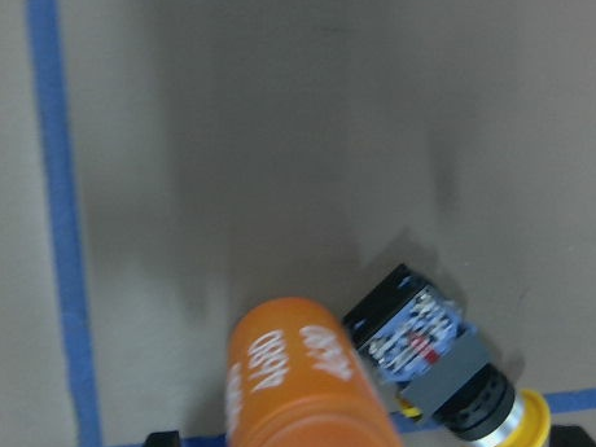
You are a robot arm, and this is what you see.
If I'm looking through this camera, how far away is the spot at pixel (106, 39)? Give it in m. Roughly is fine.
Somewhere near 0.20 meters.
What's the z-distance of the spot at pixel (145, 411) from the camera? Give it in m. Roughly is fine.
The depth is 0.23 meters.
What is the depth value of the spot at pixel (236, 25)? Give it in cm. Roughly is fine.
21 centimeters or so.
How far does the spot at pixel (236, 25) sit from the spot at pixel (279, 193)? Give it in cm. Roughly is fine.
6 centimeters
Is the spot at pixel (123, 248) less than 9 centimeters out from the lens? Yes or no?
No
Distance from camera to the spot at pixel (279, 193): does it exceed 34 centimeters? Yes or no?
No
